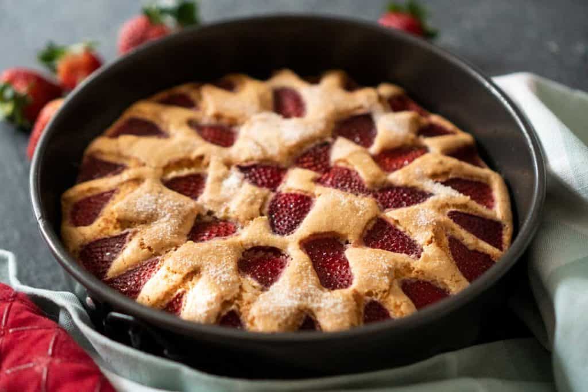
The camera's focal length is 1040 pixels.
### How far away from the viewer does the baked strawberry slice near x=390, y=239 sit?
Maybe 48.7 cm.

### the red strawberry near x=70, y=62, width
Around 2.7 cm, I'd say.

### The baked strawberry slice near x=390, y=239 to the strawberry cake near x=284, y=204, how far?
It's about 5.4 cm.

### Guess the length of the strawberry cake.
Looks like 21.5 cm.

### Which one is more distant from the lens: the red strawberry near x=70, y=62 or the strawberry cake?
The red strawberry is further.

